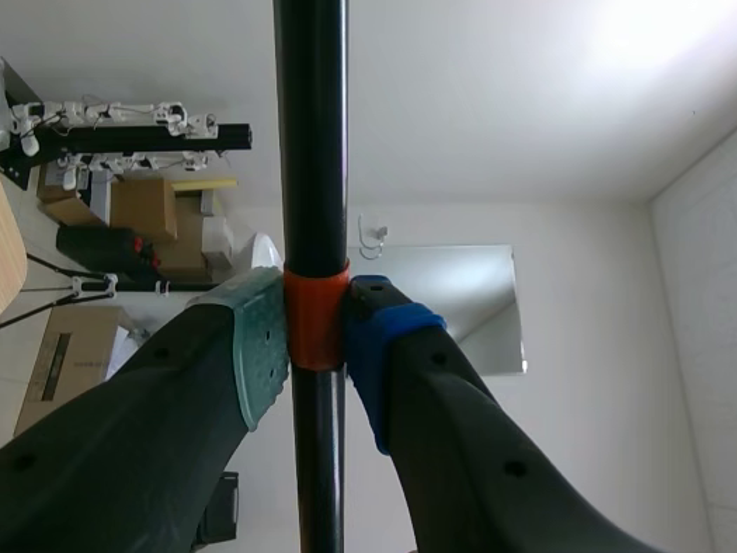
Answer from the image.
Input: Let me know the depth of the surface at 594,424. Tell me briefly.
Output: The camera sees the surface at 594,424 at a depth of 247.9 cm.
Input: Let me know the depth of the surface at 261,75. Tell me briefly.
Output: The camera sees the surface at 261,75 at a depth of 171.1 cm.
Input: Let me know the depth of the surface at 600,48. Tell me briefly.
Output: The camera sees the surface at 600,48 at a depth of 167.9 cm.
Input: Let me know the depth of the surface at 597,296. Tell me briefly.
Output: The camera sees the surface at 597,296 at a depth of 265.1 cm.
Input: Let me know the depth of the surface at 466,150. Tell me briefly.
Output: The camera sees the surface at 466,150 at a depth of 224.4 cm.
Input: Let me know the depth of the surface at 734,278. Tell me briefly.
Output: The camera sees the surface at 734,278 at a depth of 221.1 cm.
